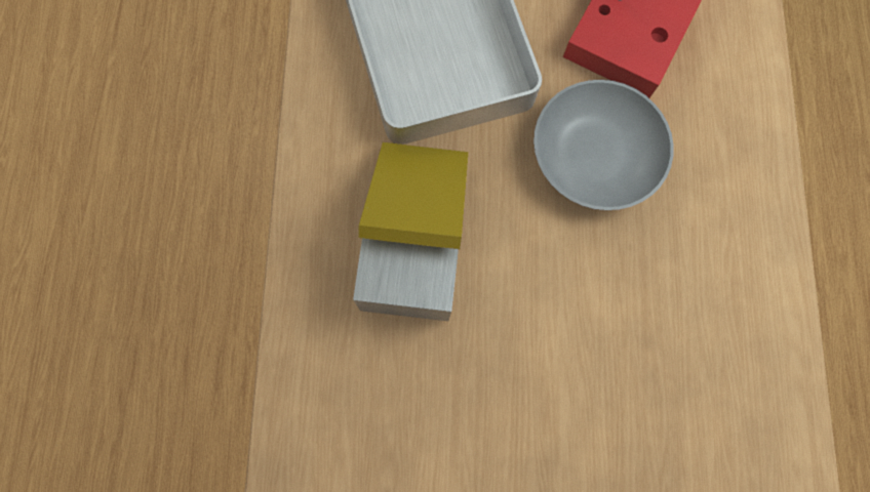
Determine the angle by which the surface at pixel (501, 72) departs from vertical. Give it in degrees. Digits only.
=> 90
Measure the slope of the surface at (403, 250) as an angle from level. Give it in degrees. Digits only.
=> 0
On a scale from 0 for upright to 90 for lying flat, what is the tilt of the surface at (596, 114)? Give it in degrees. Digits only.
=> 64
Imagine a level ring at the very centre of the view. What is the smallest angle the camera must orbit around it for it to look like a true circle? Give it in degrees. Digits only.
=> 14
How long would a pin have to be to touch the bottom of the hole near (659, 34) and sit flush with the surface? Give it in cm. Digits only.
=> 1.2
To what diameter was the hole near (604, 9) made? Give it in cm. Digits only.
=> 1.3
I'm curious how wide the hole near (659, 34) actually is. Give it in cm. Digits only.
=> 1.8
